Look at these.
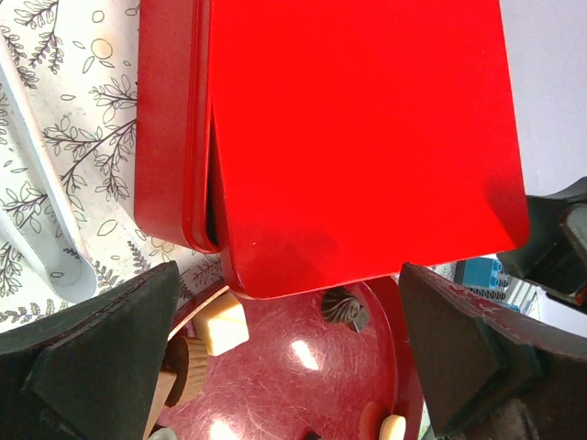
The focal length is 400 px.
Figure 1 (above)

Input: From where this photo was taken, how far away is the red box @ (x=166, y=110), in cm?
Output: Roughly 16.5 cm
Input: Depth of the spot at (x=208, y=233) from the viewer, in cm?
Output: Roughly 15.5 cm
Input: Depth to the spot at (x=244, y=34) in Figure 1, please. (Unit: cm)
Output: Roughly 14.9 cm
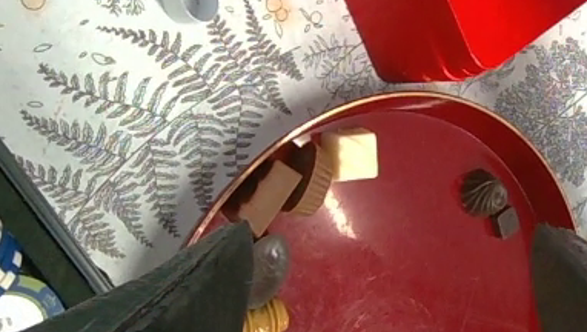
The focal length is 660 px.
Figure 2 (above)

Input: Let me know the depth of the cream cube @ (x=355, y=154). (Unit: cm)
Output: Roughly 34.0 cm
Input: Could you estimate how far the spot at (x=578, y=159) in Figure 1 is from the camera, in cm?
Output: Roughly 47.2 cm
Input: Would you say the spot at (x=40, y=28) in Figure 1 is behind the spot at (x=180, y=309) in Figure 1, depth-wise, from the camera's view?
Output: No
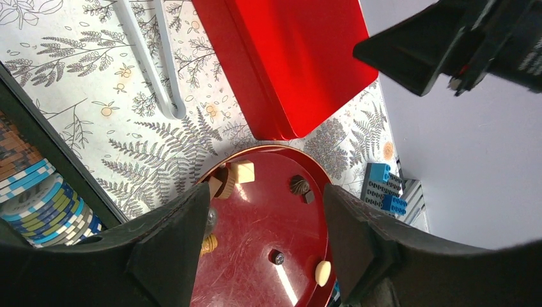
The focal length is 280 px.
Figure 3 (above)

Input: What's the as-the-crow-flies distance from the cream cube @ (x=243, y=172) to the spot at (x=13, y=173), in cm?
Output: Roughly 20.8 cm
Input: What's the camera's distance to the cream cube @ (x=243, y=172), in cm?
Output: Roughly 33.3 cm
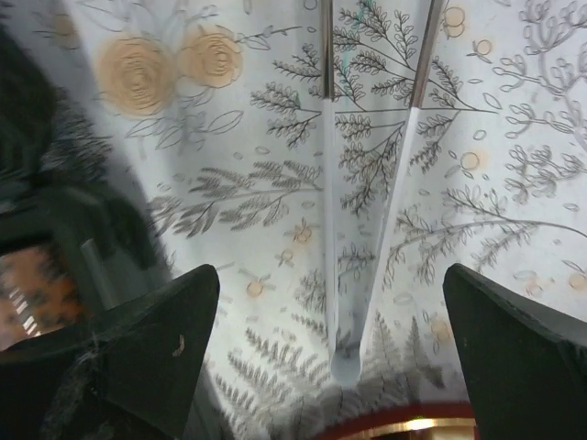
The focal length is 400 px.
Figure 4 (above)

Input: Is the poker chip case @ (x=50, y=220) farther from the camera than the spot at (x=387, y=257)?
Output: No
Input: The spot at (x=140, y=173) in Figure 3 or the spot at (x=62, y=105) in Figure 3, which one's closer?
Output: The spot at (x=62, y=105) in Figure 3
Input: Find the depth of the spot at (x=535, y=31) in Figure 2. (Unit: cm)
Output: Roughly 31.4 cm
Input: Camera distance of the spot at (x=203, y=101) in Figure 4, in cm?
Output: Roughly 21.0 cm
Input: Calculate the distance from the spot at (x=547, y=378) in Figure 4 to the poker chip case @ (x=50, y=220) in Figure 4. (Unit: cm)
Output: Roughly 18.5 cm
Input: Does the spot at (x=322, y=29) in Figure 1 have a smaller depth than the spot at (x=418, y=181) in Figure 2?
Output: Yes
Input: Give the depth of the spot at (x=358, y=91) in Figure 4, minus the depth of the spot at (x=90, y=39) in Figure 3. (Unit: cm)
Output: -4.8 cm
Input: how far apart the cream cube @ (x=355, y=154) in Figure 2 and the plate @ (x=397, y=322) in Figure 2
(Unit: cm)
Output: Roughly 10.8 cm
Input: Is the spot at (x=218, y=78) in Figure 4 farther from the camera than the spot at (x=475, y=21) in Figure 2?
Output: No
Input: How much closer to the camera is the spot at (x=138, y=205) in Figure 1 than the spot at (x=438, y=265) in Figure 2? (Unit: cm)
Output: 20.0 cm
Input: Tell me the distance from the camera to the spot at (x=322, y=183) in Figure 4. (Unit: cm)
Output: Roughly 20.9 cm
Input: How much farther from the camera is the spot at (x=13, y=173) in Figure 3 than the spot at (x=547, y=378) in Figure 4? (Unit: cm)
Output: 9.3 cm
